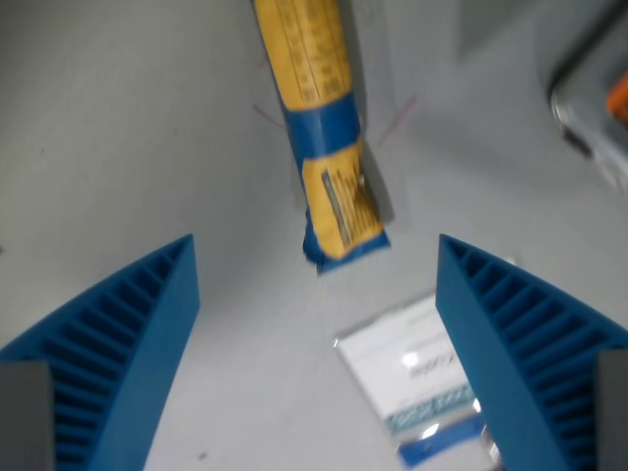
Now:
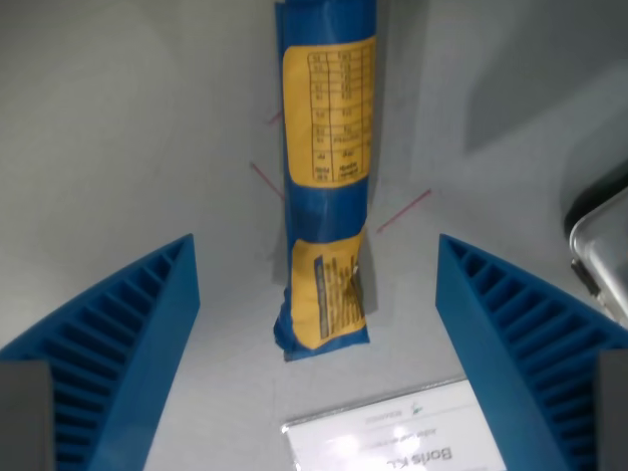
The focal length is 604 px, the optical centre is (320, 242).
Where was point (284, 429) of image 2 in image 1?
[336, 342]
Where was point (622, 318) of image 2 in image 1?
[620, 175]
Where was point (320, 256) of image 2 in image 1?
[325, 170]
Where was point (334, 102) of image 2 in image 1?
[303, 27]
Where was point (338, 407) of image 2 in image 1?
[380, 313]
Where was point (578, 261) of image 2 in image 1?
[564, 127]
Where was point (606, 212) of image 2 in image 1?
[580, 75]
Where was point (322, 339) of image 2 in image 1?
[345, 248]
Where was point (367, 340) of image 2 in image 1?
[388, 243]
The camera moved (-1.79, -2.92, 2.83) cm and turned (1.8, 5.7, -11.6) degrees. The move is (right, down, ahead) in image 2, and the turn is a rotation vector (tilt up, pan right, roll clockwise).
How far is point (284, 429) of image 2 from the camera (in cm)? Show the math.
Match in image 1: (336, 342)
Lens distortion: small
Corrected for the turn = (336, 342) rotated by (-1.8, -5.7, 11.6) degrees = (254, 357)
Shift in y = 357 - 429 = -72 px
Pixels from centre = 357 - 242 = 115 px
Depth = (focal length · move down - pixels from centre · move ahead) / shift = (604 · (-2.92) - 115 · 2.83) / (-72) = (-1763.68 - 325.45) / (-72) = -2089.13 / (-72) = 29.0 cm
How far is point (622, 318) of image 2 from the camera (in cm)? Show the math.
Match in image 1: (620, 175)
Lens distortion: small
Corrected for the turn = (620, 175) rotated by (-1.8, -5.7, 11.6) degrees = (553, 249)
Shift in x = 553 - 622 = -69 px
Pixels from centre = 553 - 320 = 233 px
Depth = (focal length · move right - pixels from centre · move ahead) / shift = (604 · (-1.79) - 233 · 2.83) / (-69) = (-1081.16 - 659.39) / (-69) = -1740.55 / (-69) = 25.2 cm
